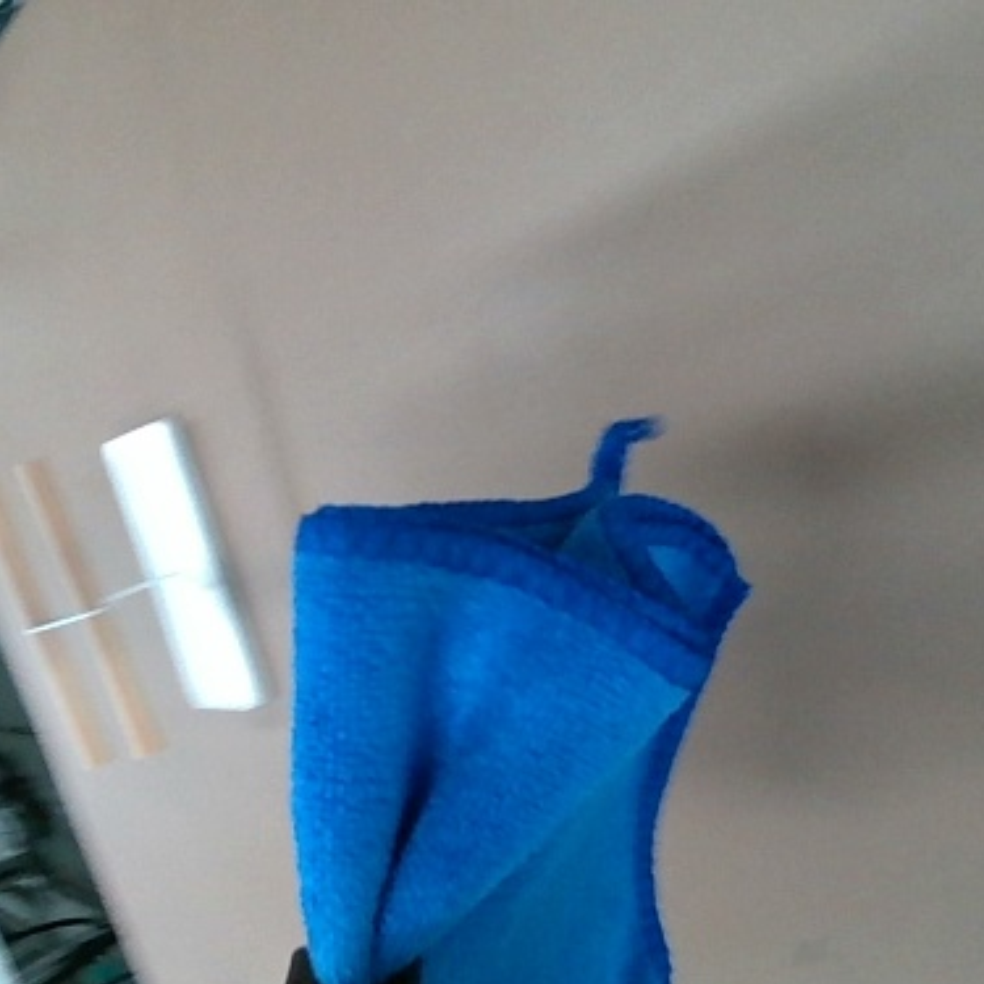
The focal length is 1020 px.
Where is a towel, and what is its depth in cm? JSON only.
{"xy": [502, 657], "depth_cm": 15.6}
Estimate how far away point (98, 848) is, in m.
1.273
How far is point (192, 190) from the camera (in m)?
0.663
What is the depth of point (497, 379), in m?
0.529
